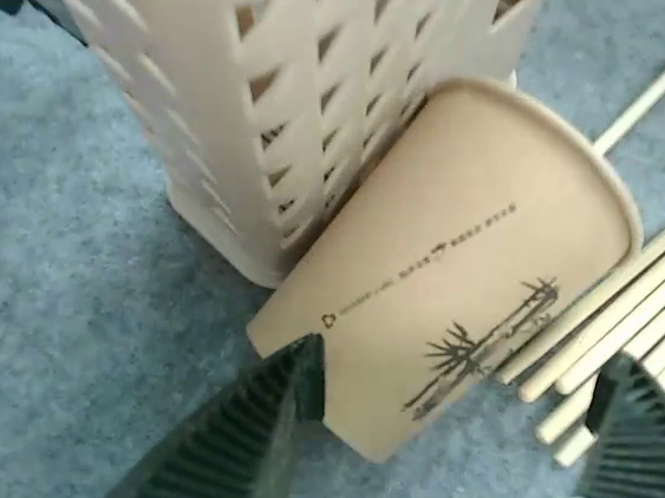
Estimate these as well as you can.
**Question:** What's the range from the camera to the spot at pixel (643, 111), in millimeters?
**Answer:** It's about 209 millimeters away.

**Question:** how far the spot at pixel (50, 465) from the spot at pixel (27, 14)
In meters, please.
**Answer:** It comes to 0.167 meters.

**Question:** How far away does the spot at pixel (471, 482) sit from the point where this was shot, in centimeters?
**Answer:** Close to 15.7 centimeters.

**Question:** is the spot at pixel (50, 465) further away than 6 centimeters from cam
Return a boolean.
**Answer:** True

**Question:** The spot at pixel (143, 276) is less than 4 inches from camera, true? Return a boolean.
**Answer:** False

